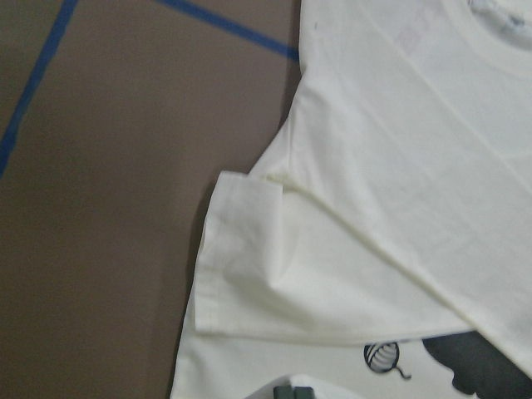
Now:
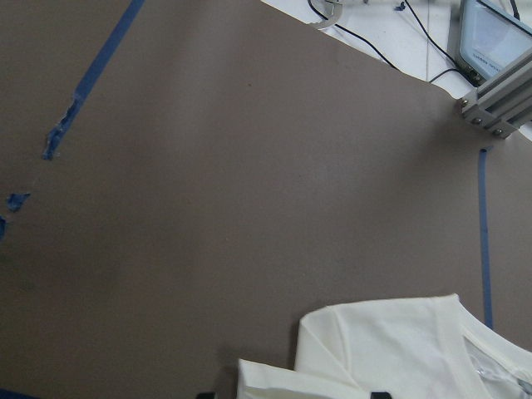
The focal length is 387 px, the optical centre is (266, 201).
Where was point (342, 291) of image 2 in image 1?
out of view
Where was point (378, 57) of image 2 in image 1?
out of view
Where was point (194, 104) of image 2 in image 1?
out of view
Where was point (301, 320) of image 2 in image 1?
out of view
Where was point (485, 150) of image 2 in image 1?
out of view
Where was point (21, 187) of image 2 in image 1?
out of view
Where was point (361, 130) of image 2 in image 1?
out of view
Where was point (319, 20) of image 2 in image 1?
out of view
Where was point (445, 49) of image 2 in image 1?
out of view
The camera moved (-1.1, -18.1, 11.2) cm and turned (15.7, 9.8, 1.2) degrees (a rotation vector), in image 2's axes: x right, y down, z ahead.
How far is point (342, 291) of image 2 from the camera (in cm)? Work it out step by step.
In image 1: out of view, so can't triangulate
Depth by eye: about 31.2 cm
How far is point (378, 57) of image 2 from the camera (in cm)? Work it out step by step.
In image 1: out of view, so can't triangulate
Depth by eye: about 61.5 cm
